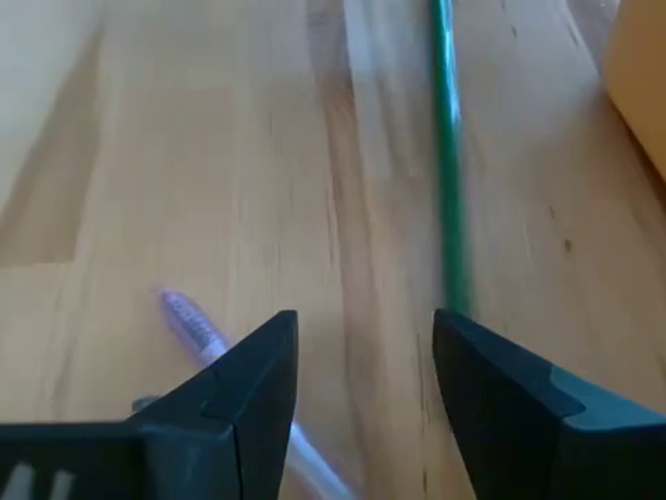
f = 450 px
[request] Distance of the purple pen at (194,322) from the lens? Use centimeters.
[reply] 12.5
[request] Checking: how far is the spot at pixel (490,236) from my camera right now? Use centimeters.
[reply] 13.2
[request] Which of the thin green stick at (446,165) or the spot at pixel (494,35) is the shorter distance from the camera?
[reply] thin green stick at (446,165)
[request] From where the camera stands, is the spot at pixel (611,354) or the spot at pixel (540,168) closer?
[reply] spot at pixel (611,354)
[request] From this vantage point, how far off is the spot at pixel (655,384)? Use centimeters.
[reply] 11.1
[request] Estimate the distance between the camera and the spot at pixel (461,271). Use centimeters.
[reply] 12.8
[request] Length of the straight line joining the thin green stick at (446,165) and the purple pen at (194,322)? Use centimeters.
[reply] 9.0
